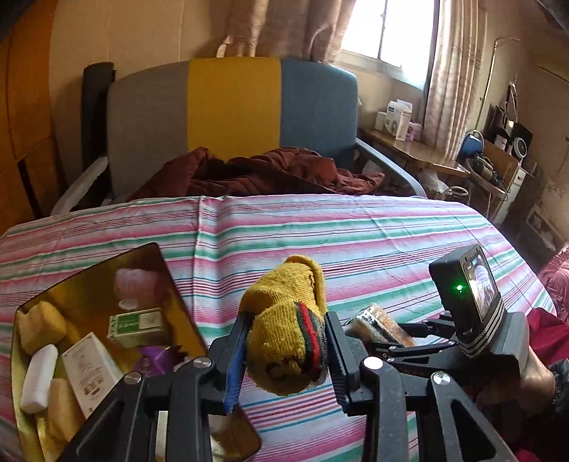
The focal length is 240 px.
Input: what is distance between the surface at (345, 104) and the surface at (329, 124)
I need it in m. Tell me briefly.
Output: As the crow flies, the surface at (345, 104) to the surface at (329, 124) is 0.139 meters.
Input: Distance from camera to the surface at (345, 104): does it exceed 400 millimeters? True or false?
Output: true
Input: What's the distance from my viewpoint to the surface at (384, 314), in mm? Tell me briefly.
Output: The surface at (384, 314) has a depth from the camera of 268 millimeters.
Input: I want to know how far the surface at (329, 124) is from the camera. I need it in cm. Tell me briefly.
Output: Relative to the camera, the surface at (329, 124) sits at a depth of 97.8 centimeters.
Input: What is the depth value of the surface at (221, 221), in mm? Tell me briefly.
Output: The camera is separated from the surface at (221, 221) by 432 millimeters.
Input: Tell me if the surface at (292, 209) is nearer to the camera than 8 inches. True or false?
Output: false
